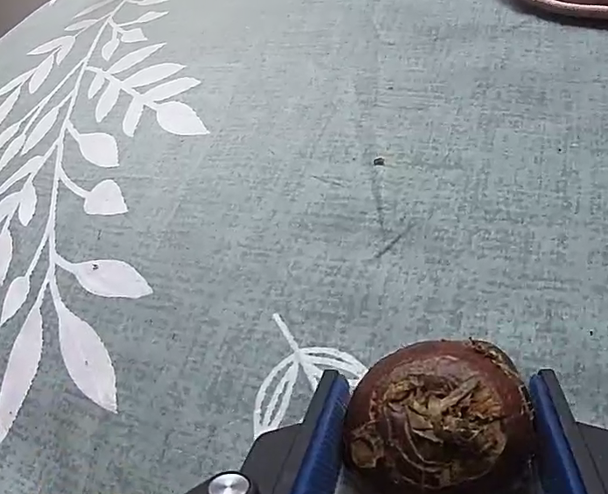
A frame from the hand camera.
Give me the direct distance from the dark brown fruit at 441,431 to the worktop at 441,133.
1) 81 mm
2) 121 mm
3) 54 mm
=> 2
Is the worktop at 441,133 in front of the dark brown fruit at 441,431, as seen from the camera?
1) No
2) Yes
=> 1
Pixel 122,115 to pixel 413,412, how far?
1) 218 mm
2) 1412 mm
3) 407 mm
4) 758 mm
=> 1
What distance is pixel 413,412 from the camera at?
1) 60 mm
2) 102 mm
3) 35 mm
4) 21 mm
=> 2
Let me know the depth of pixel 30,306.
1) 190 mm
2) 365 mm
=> 1
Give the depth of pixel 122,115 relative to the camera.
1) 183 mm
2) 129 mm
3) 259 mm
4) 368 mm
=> 3
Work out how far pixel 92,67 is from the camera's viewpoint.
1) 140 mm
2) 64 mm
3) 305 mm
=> 3
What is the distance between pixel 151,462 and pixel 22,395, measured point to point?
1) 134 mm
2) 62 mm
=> 2
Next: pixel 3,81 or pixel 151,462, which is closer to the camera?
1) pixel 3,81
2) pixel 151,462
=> 2
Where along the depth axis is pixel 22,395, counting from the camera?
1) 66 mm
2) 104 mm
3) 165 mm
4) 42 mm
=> 3
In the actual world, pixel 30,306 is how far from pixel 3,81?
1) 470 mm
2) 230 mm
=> 2
